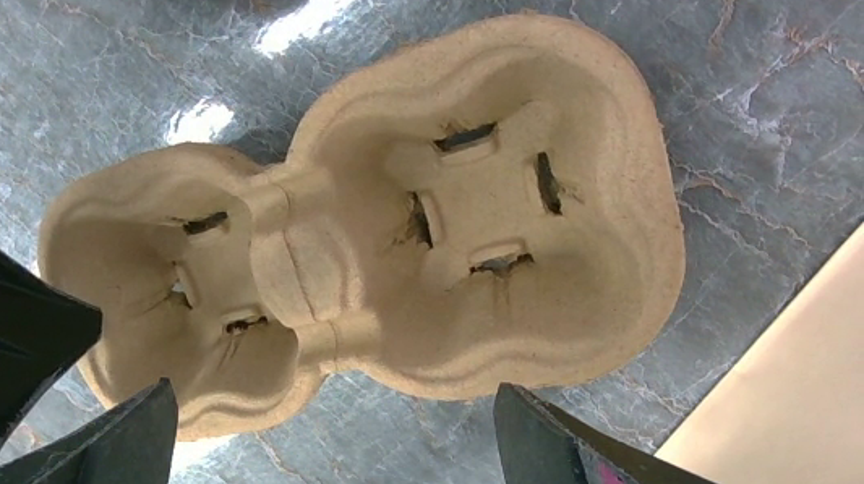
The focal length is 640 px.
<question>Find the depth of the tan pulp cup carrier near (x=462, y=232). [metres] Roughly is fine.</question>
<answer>0.22</answer>
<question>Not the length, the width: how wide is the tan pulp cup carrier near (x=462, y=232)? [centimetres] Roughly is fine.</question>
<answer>10</answer>
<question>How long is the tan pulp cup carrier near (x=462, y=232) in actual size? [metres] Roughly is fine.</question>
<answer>0.21</answer>
